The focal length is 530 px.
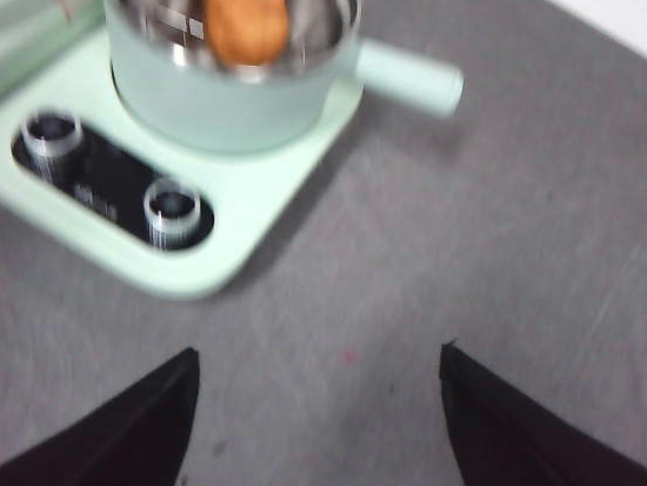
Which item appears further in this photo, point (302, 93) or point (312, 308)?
point (312, 308)

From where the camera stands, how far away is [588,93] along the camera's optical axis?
1.916ft

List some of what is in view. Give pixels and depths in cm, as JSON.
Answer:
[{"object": "grey table", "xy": [498, 227], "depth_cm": 47.0}]

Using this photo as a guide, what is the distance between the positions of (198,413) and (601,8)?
638 mm

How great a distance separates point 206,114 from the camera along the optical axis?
1.052 feet

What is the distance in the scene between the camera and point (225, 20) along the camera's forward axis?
323mm

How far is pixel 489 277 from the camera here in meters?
0.45

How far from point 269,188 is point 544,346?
10.00 inches

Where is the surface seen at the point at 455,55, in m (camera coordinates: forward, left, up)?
(0.553, -0.138, 0.195)

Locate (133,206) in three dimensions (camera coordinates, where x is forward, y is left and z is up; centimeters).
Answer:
(32.5, 11.7, 2.2)

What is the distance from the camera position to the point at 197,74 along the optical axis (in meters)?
0.29

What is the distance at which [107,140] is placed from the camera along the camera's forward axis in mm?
340

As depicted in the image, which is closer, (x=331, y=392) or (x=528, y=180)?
(x=331, y=392)

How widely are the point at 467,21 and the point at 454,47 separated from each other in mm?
49

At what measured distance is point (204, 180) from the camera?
350mm

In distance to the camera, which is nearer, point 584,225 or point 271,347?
point 271,347

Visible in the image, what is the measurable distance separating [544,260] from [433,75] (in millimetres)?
206

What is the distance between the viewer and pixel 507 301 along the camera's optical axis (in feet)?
1.44
